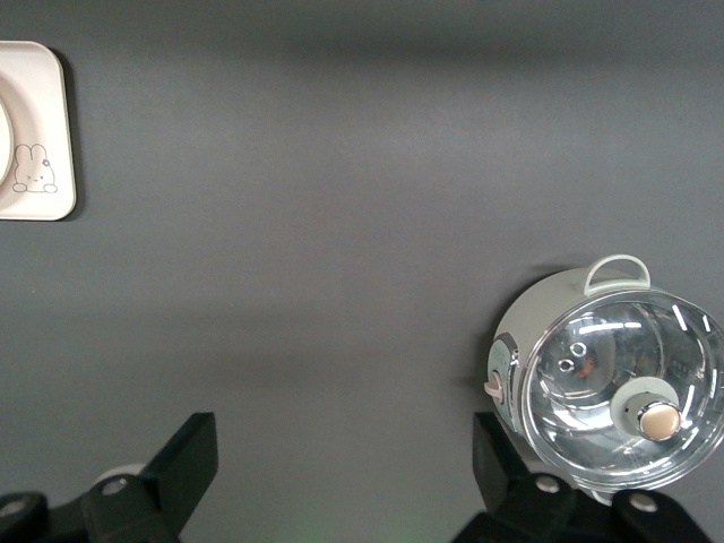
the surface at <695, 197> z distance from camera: 57 cm.
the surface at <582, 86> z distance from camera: 55 cm.
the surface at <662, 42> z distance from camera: 54 cm.
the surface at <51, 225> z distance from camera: 59 cm.
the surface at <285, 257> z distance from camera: 60 cm.
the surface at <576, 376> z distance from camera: 48 cm.
